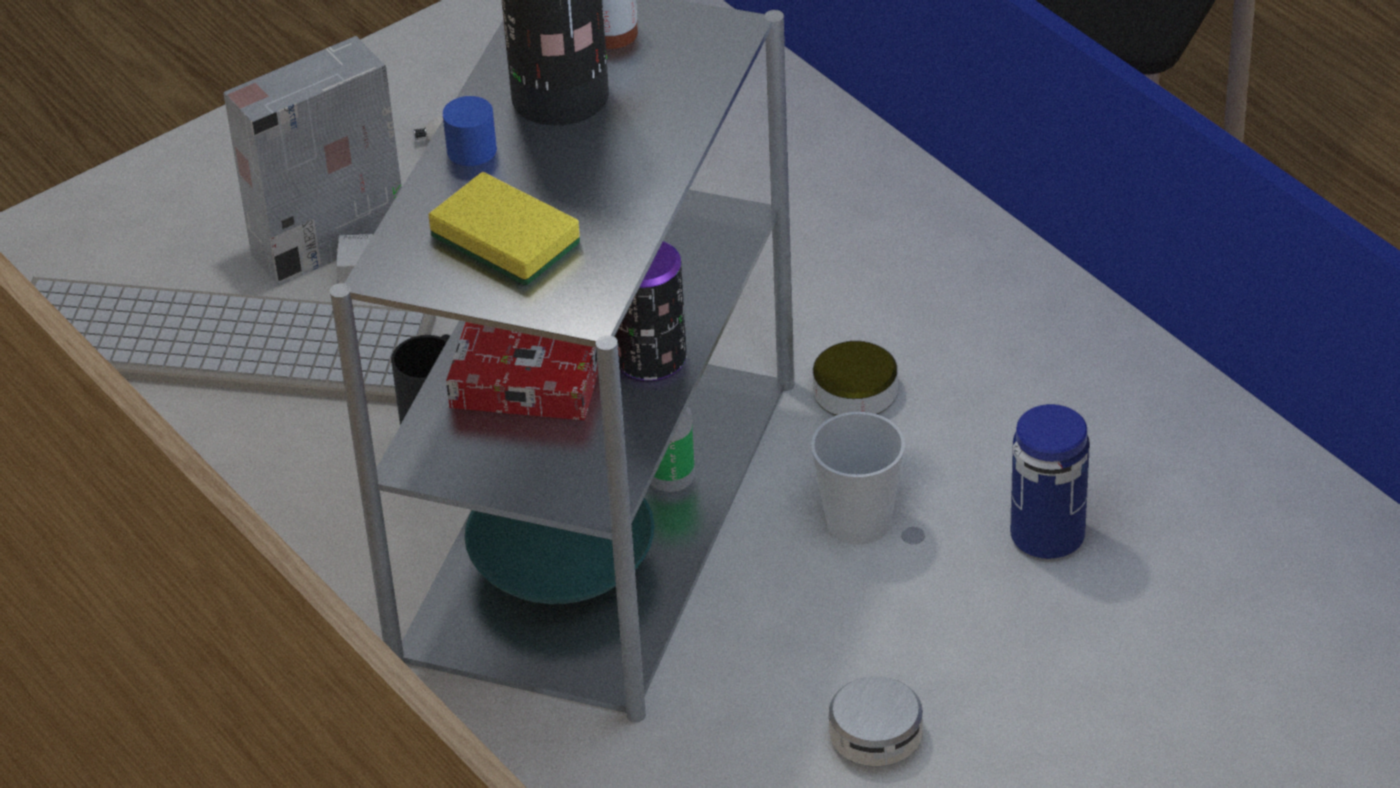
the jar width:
0.07 metres
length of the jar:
0.15 metres
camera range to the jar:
3.25 metres
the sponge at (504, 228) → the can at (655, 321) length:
0.23 metres
